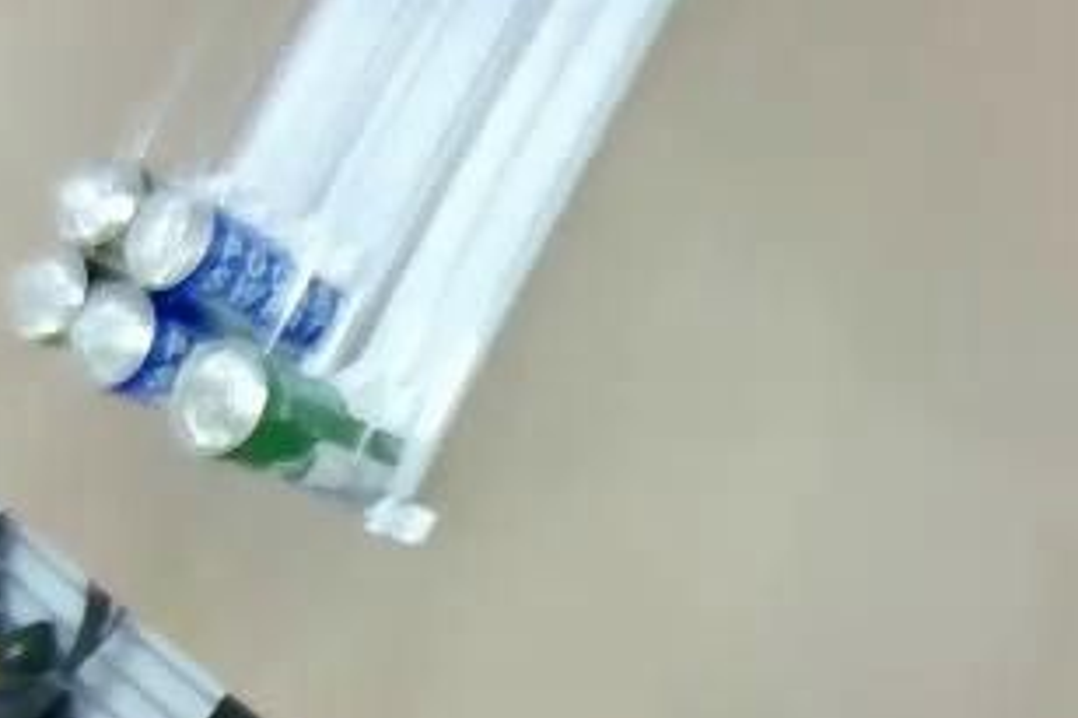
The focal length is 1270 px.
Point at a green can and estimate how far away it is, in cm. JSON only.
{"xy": [243, 408], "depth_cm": 53.7}
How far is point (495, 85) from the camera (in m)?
0.686
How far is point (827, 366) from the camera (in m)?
0.596
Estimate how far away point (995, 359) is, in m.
0.569
